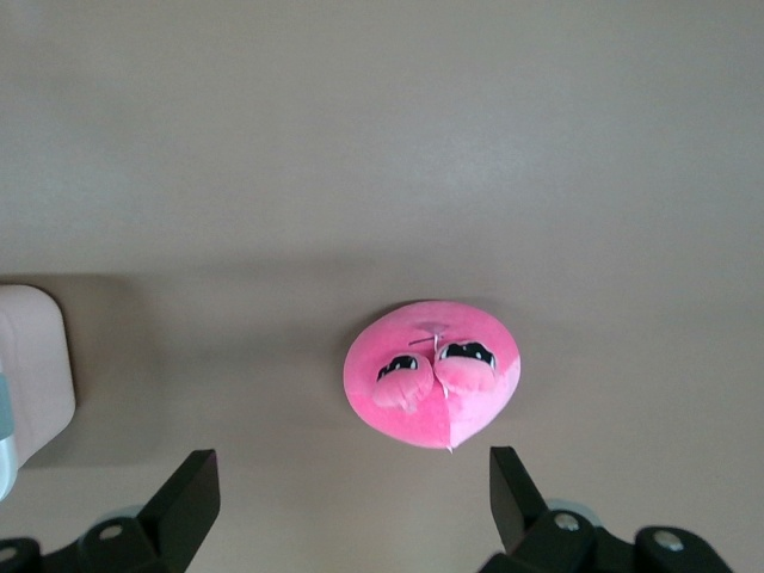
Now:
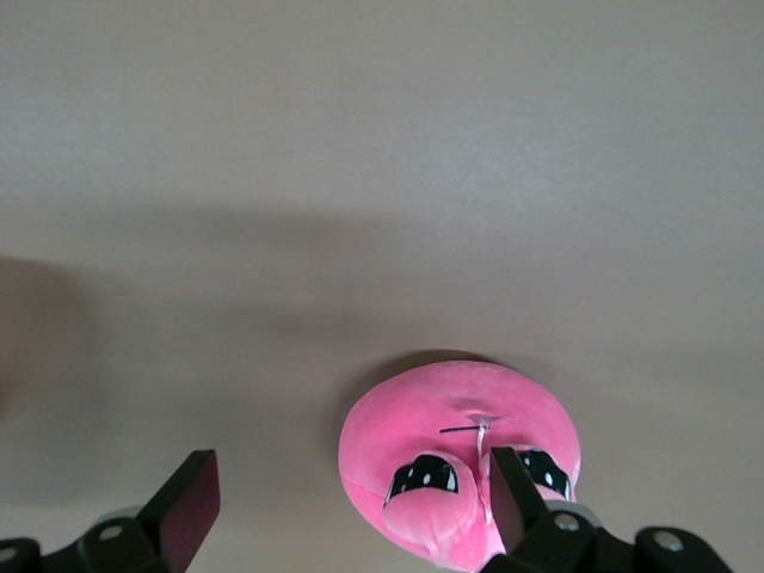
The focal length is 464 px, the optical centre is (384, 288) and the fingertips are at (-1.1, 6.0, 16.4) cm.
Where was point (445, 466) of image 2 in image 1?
[410, 358]
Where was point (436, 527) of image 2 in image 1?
[403, 389]
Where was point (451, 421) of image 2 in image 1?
[416, 336]
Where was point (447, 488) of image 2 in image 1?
[410, 368]
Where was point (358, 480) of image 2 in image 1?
[357, 390]
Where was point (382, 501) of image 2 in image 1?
[372, 394]
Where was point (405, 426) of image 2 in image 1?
[384, 345]
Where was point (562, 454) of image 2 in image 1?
[500, 351]
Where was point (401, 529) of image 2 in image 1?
[383, 399]
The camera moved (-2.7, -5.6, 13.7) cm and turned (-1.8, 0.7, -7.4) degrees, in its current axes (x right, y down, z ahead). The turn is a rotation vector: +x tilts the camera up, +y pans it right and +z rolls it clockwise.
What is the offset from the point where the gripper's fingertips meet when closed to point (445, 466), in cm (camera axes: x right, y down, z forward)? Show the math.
In image 1: (410, 358)
Lens distortion: small
Corrected for the turn = (410, 358) rotated by (1.8, -0.7, 7.4) degrees = (396, 346)
Shift in y = 346 - 466 = -120 px
Pixels from centre = 346 - 288 = 58 px
Depth = (focal length · move down - pixels from centre · move ahead) / shift = (464 · (-5.6) - 58 · 13.7) / (-120) = (-2598.4 - 794.6) / (-120) = -3393 / (-120) = 28.3 cm
Right of the camera = (x - centre x) · depth / focal length = (445 - 384) · 28.3 / 464 = 3.7 cm
Down from the camera = (y - centre y) · depth / focal length = (466 - 288) · 28.3 / 464 = 10.9 cm
Offset = (right, down, depth) - fingertips = (3.7, 10.9, 28.3) - (-1.1, 6.0, 16.4) = (4.8, 4.9, 11.9) cm
Would the fingertips close on that exact spot? no
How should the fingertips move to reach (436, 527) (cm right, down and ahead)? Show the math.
In image 1: (403, 389)
Lens distortion: small
Corrected for the turn = (403, 389) rotated by (1.8, -0.7, 7.4) degrees = (385, 375)
Shift in y = 375 - 527 = -152 px
Pixels from centre = 375 - 288 = 87 px
Depth = (focal length · move down - pixels from centre · move ahead) / shift = (464 · (-5.6) - 87 · 13.7) / (-152) = (-2598.4 - 1191.9) / (-152) = -3790.3 / (-152) = 24.9 cm
Right of the camera ≈ 2.8 cm
Down from the camera ≈ 13.0 cm
Offset = (right, down, depth) - fingertips = (2.8, 13.0, 24.9) - (-1.1, 6.0, 16.4) = (3.9, 7.0, 8.5) cm
Would the fingertips close on that exact spot? no
